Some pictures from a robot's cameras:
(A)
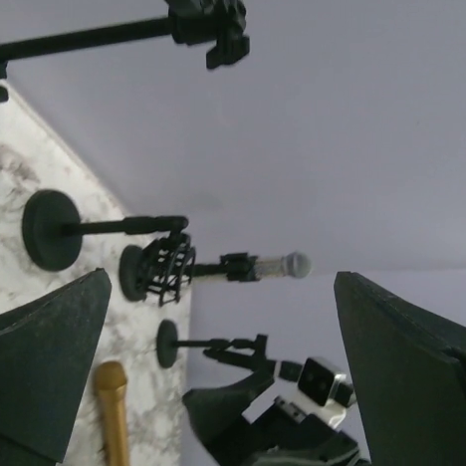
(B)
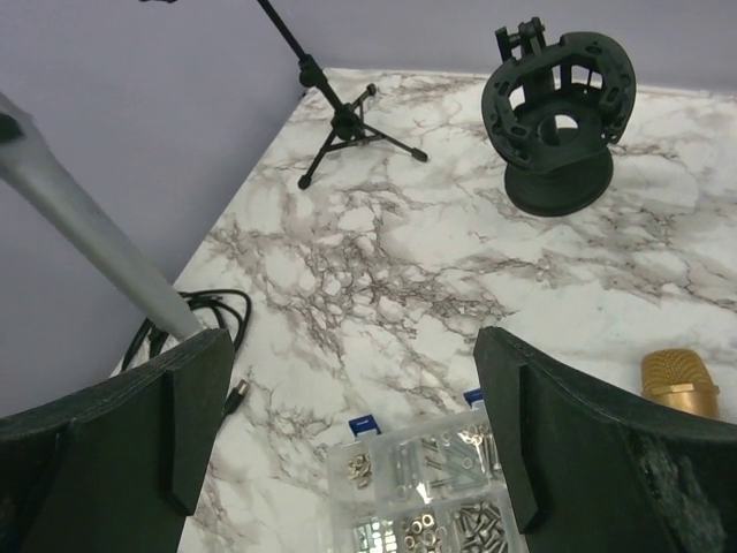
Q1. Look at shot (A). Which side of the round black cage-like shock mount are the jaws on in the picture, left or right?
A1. right

